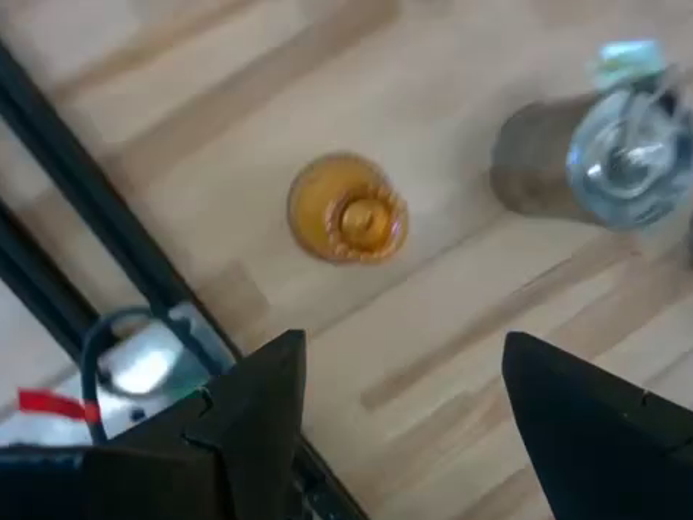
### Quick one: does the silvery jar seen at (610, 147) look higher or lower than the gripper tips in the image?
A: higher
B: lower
A

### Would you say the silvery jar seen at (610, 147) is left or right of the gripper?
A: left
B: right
B

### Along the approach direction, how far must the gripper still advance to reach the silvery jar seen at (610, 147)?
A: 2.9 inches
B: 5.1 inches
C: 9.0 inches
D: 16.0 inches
B

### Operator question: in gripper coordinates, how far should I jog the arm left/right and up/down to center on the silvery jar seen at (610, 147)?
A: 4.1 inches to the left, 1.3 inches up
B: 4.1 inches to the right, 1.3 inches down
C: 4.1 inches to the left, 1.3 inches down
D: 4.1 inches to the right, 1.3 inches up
D

